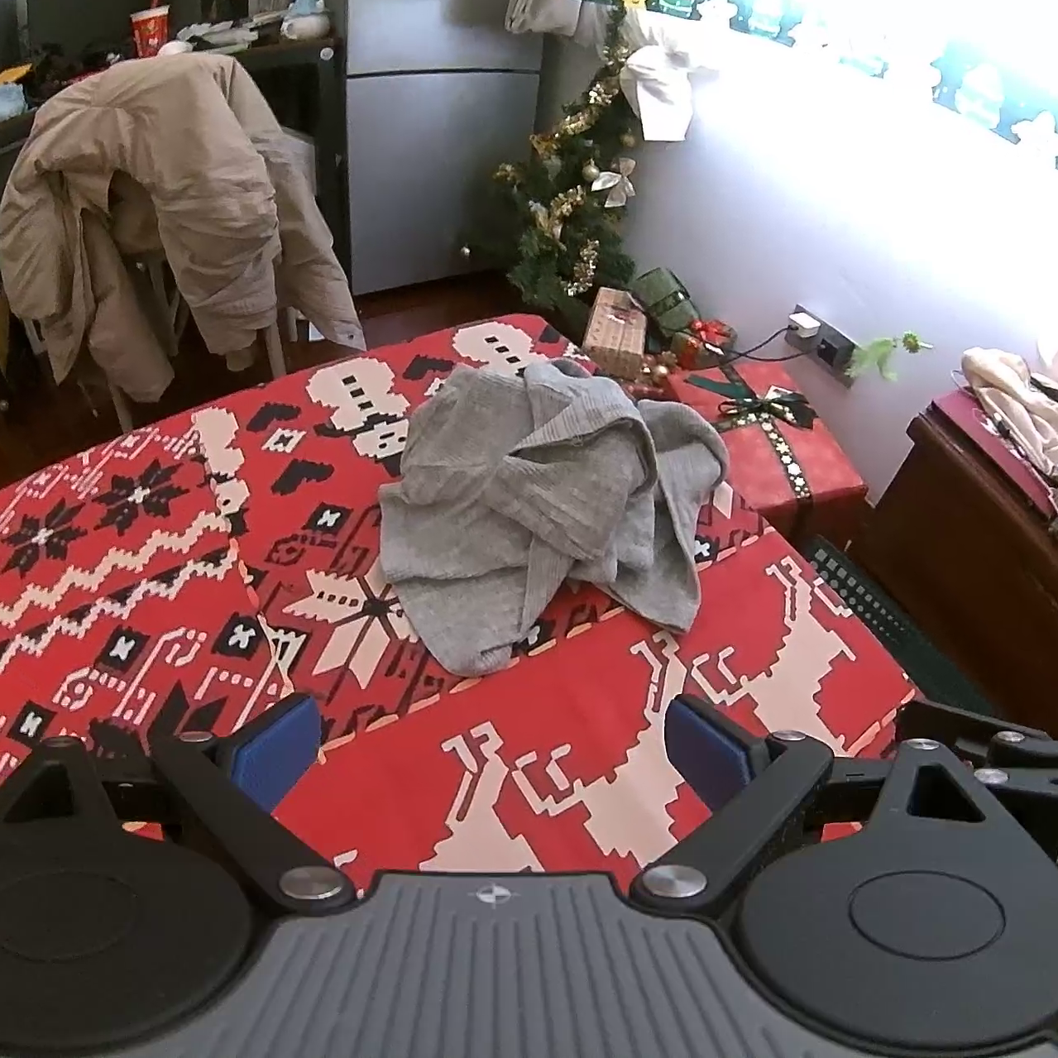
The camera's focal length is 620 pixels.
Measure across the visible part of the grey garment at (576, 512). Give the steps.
Physical span ≈ 19.6 cm
Edges: (382, 527), (702, 504)
Apparent span = √((702 − 382)² + (527 − 504)²) = 321 px
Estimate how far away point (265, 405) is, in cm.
43.3
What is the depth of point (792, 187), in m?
0.857
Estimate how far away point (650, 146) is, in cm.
107.6
